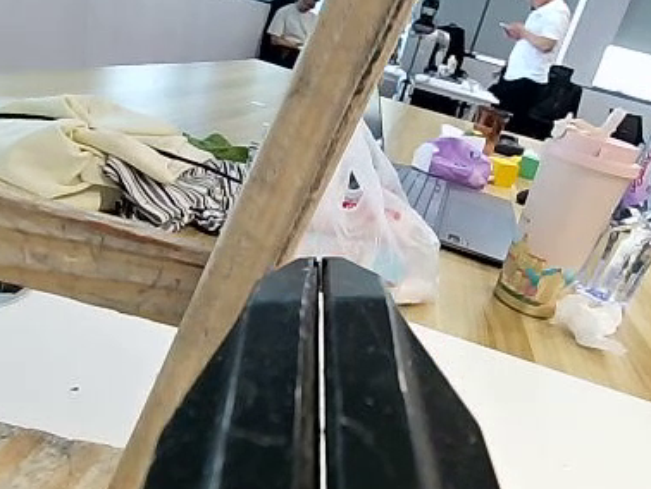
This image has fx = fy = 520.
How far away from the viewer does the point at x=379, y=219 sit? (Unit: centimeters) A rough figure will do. 50
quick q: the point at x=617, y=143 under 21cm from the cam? Nope
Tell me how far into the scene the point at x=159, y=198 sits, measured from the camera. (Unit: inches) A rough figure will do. 20
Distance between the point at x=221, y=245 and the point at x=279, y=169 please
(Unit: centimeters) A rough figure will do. 2
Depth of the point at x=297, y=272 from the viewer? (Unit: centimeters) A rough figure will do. 10
